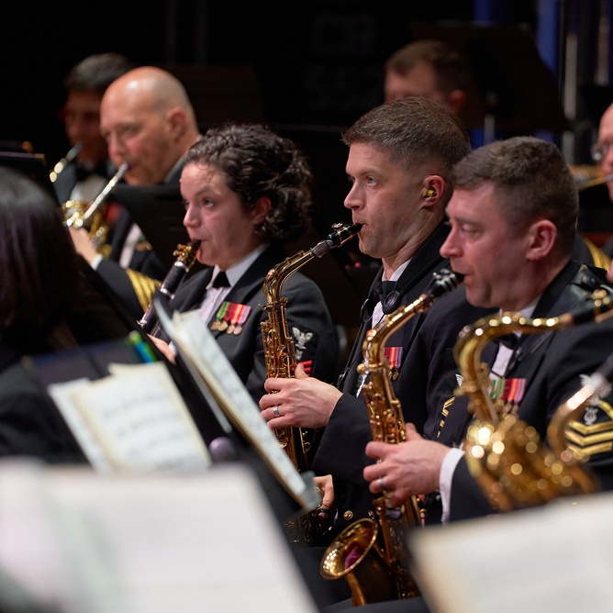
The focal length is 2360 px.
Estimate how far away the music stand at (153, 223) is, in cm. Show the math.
Edge pixels: (116, 187), (171, 266)
Actual span ~ 34.9 cm
Span in pixels = sqrt((171 - 116)**2 + (266 - 187)**2) = 96 px
Depth = focal length * actual span / span in pixels = 2360 * 34.9 / 96 = 858.0 cm
